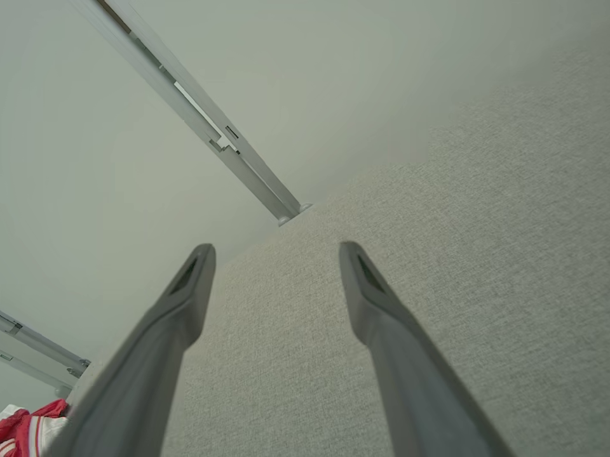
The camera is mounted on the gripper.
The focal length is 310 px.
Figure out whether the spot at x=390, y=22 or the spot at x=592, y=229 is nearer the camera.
the spot at x=592, y=229
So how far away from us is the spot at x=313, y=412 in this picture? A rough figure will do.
roughly 231 millimetres
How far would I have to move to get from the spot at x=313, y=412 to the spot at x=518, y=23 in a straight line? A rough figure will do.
roughly 745 millimetres
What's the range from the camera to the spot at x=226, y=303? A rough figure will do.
roughly 411 millimetres
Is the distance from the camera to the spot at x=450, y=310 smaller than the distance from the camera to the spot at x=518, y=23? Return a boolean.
true
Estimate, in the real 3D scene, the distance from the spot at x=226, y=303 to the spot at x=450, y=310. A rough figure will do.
roughly 279 millimetres
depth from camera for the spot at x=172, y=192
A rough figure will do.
roughly 756 millimetres
